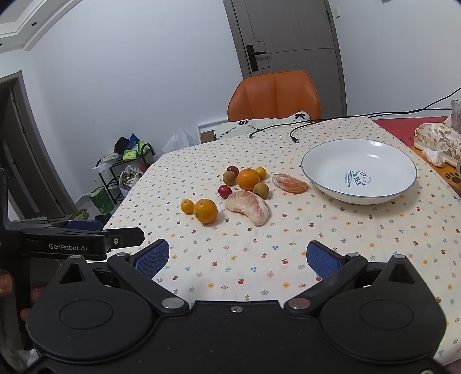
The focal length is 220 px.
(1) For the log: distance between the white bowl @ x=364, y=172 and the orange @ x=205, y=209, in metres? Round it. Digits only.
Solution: 0.29
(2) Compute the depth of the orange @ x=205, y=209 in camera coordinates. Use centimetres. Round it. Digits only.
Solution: 32
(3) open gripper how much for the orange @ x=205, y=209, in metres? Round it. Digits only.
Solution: 0.04
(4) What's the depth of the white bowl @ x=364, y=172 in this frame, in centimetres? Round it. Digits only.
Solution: 35
